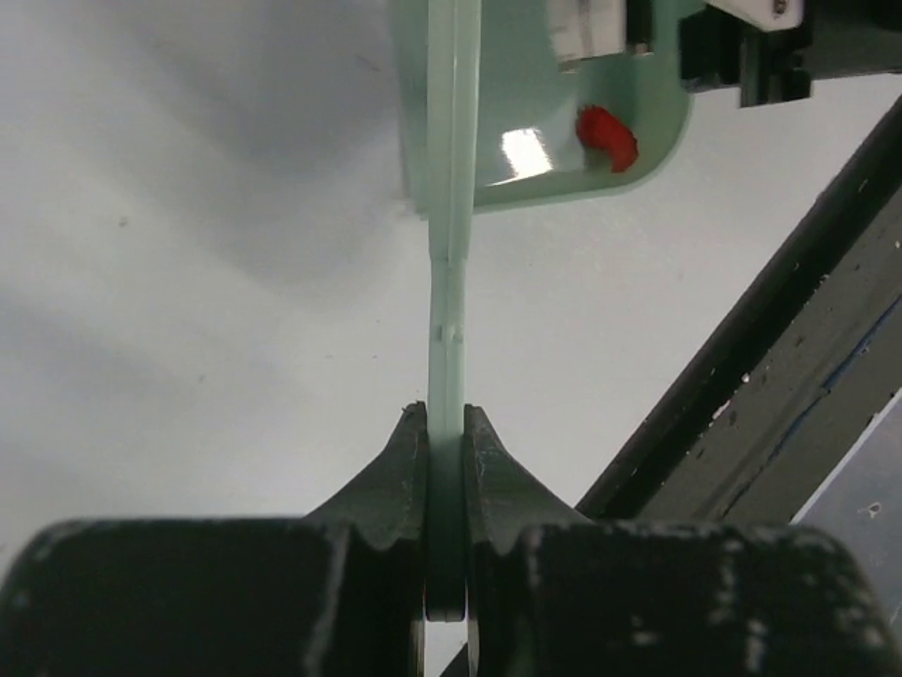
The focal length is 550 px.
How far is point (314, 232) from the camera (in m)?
0.237
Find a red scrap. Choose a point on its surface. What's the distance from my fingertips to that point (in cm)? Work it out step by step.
Where the fingertips would meet: pixel (449, 409), depth ~ 14.9 cm
Red scrap: pixel (599, 130), depth ~ 25.1 cm
Forward = object depth - fingertip depth = 25.1 - 14.9 = 10.2 cm
Right of the fingertips ~ 6.8 cm
Down from the fingertips ~ -11.6 cm
Distance = sqrt(forward**2 + right**2 + down**2) = sqrt(10.2**2 + 6.8**2 + (-11.6)**2) = 16.9 cm
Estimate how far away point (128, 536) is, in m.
0.034
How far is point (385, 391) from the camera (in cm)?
26.8
